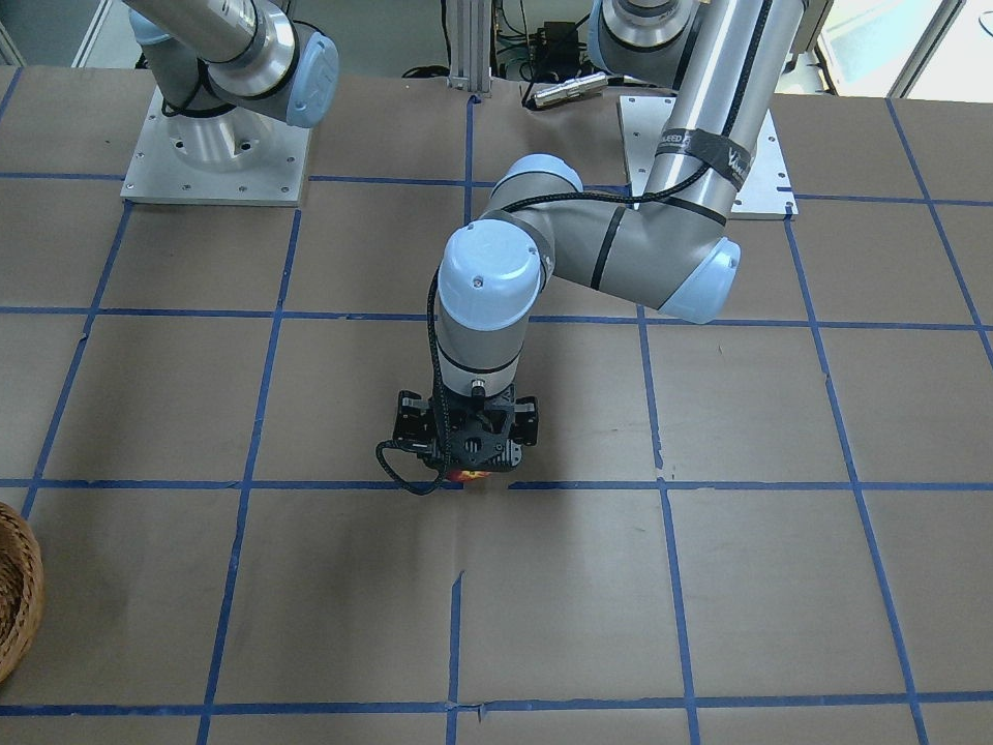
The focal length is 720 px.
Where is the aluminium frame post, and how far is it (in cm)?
(469, 21), 109.0 cm
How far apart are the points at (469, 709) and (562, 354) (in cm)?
44.0
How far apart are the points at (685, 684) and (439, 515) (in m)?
0.321
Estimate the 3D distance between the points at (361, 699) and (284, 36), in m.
0.744
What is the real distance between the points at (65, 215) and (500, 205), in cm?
77.7
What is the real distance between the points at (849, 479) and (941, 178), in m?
0.586
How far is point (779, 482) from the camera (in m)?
0.872
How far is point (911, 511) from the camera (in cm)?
86.3
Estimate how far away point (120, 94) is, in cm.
115.2
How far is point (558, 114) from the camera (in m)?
1.164
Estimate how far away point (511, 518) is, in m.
0.834
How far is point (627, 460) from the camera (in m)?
0.876
